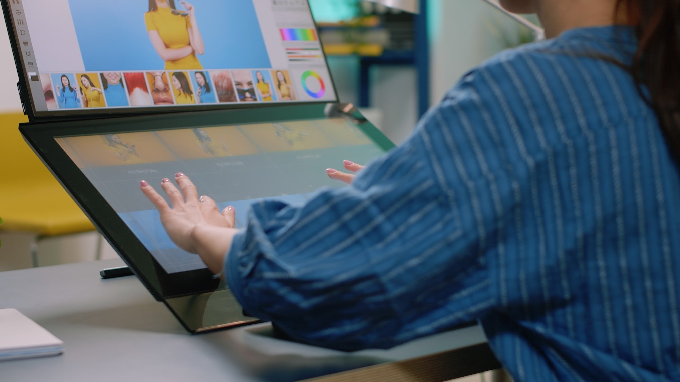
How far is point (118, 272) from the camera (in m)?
2.33
